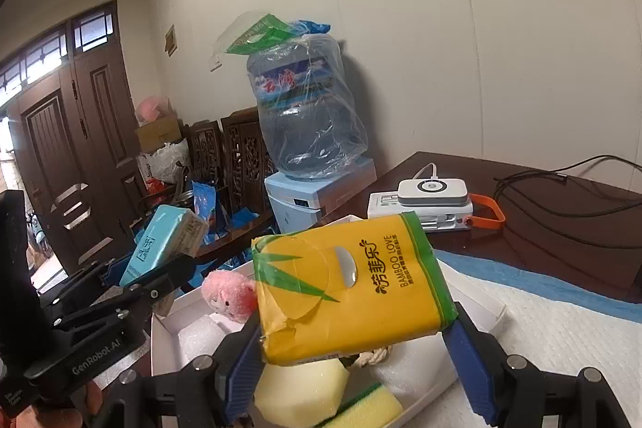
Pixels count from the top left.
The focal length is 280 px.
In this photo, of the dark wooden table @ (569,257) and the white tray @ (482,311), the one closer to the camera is the white tray.
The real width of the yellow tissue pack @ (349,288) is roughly 2.8 inches.
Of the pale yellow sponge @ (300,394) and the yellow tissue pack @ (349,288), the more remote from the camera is the pale yellow sponge.
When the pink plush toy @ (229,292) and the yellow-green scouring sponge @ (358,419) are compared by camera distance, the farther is the pink plush toy.
